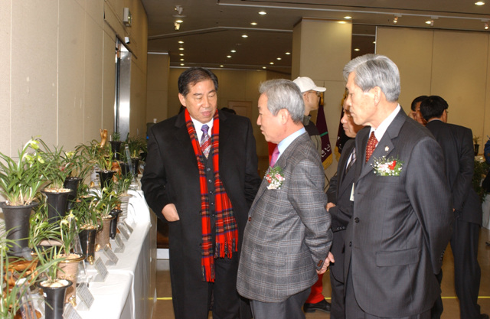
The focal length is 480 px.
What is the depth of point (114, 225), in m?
2.504
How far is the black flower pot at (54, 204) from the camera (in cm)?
187.6
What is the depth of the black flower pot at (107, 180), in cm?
315.2
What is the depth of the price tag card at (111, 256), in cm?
228.1
